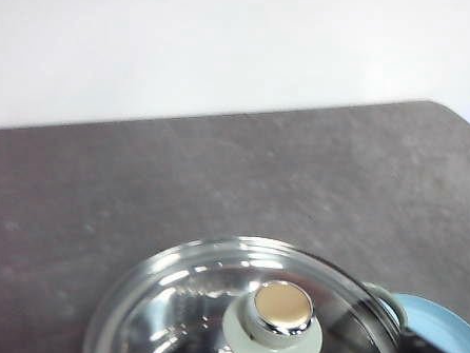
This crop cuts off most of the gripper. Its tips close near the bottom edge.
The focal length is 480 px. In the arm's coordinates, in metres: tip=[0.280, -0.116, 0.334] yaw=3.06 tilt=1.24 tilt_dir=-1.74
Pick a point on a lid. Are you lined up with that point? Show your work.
Lid: pixel (271, 308)
Where the gripper would land, going straight down: below the picture
Error right in the picture: about 0.007 m
Error up in the picture: about 0.129 m
Picture right, in the arm's axes = (cos(yaw), sin(yaw)) = (cos(3.06), sin(3.06)) = (-0.997, 0.082)
Picture up, in the arm's axes = (-sin(yaw), cos(yaw)) = (-0.082, -0.997)
Move = error right * picture right + error up * picture up = 0.007 * (-0.997, 0.082) + 0.129 * (-0.082, -0.997) = (-0.018, -0.128) m
Target = tip + move = (0.280, -0.116) + (-0.018, -0.128) = (0.262, -0.244) m
Distance to move = sqrt((-0.018)^2 + (-0.128)^2) = 0.129 m
Lined up (within 0.02 m)? 0.129 >= 0.02, so no
